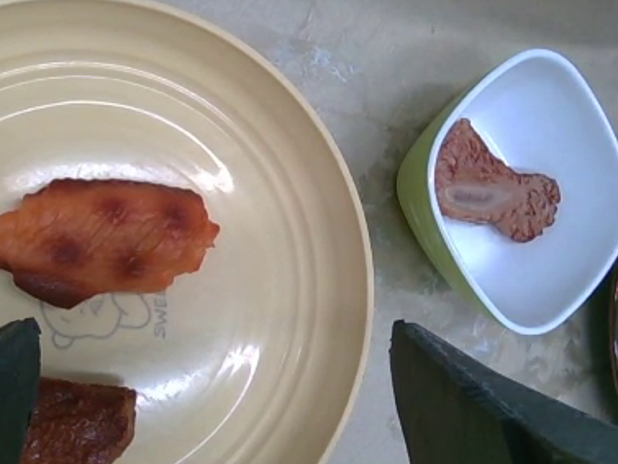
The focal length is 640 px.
What is the Euclidean distance between the point at (248,458) and the point at (123,159)? Measure in millimetres. Number only. Answer: 121
The point at (123,159) nearer to the lens than the point at (453,299)? (Y/N) Answer: Y.
Depth ordering question: the point at (187,150) in front of the point at (7,146) relative to the camera? (Y/N) Answer: N.
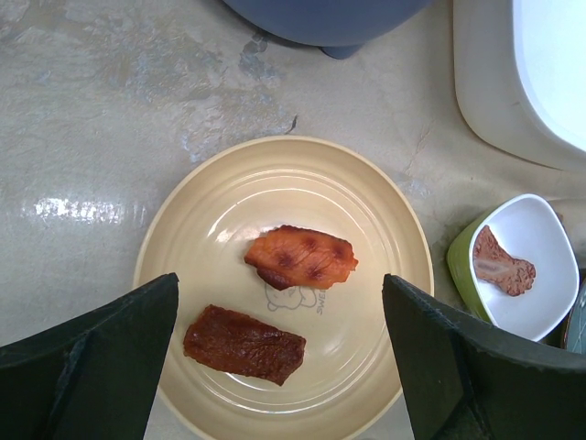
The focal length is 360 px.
What is the Euclidean distance between the point at (29,99) and the point at (221,192)? Measure in millimetres. Number only. Answer: 121
The point at (85,396) nearer to the lens than the point at (221,192)? (Y/N) Answer: Y.
Depth ordering question: the point at (281,31) in front of the point at (511,140) relative to the camera? (Y/N) Answer: Y.
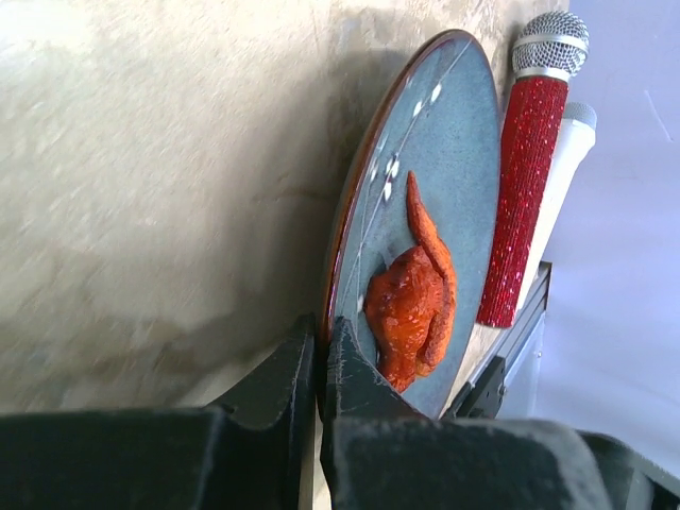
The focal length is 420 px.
What is the Euclidean distance between the point at (370,269) and the point at (23,164)? Measure in millimetres. Number only. Answer: 117
The point at (56,131) nearer to the lens than the point at (499,325)? (Y/N) Answer: Y.
Depth ordering question: the point at (370,269) in front of the point at (23,164) relative to the camera? (Y/N) Answer: N.
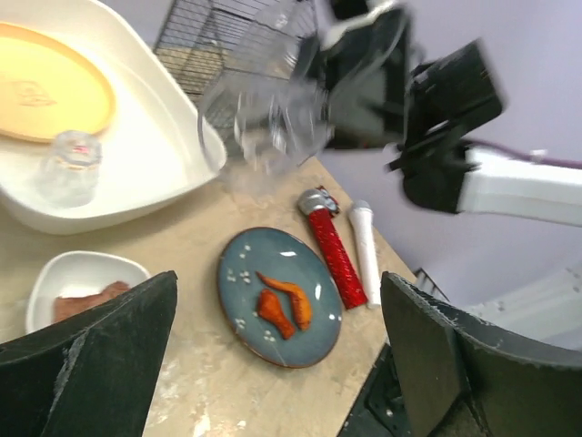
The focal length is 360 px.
What is the Euclidean distance between the point at (57,251) and the point at (66,394)? Measure in millimetres. Number only. Answer: 366
The point at (105,61) nearer to the lens than the point at (66,394)? (Y/N) Answer: N.
Depth ordering question: the point at (57,251) in front of the point at (376,116) relative to the camera? (Y/N) Answer: N.
